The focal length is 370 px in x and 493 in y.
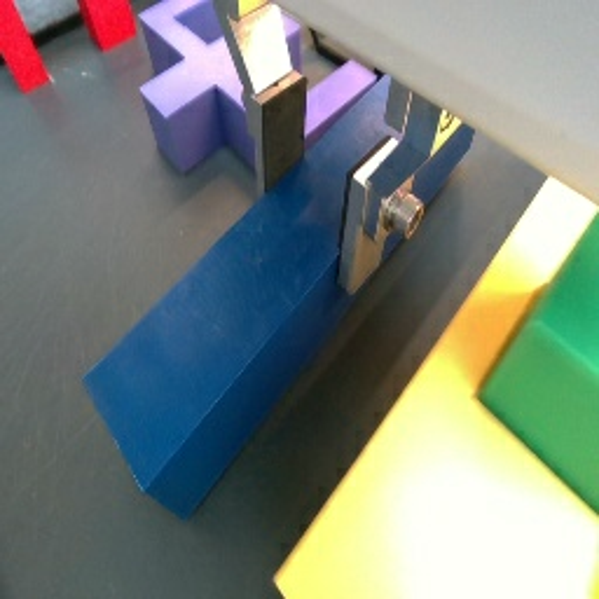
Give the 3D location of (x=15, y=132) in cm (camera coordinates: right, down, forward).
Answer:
(-18.9, -8.7, 24.7)

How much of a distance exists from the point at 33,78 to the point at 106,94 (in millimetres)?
57

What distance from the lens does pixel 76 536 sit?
0.135 m

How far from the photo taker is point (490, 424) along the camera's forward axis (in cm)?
9.2

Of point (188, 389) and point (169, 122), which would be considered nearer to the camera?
point (188, 389)

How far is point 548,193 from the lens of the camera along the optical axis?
127mm

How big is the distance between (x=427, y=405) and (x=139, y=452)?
89 millimetres

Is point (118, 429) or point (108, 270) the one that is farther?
point (108, 270)

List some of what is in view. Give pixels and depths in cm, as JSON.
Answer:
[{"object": "blue bar", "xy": [235, 352], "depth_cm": 13.1}]

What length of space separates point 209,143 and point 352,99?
0.287 ft

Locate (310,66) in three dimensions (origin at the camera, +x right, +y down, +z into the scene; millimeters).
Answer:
(13, -129, 266)

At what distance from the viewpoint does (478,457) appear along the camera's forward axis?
0.290 feet

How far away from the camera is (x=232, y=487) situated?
0.140 m

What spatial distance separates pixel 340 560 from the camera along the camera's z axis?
0.080m

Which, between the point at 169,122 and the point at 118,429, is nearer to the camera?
the point at 118,429

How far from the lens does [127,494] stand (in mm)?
140

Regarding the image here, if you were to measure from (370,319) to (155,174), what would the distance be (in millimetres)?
145

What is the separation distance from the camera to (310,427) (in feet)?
0.490
